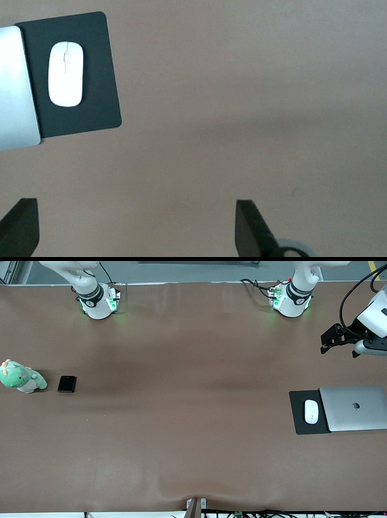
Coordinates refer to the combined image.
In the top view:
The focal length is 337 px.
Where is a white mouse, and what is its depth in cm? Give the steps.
Location: (66, 74)
Edges: (65, 107), (67, 41)
Apparent span = sqrt((67 - 65)^2 + (107 - 41)^2) = 66 px
Physical span: about 11.2 cm
Depth = focal length * physical span / apparent span = 337 * 11.2 / 66 = 57.2 cm
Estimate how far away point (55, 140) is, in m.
0.604
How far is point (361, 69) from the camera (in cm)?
62.0
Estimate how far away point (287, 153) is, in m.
0.630
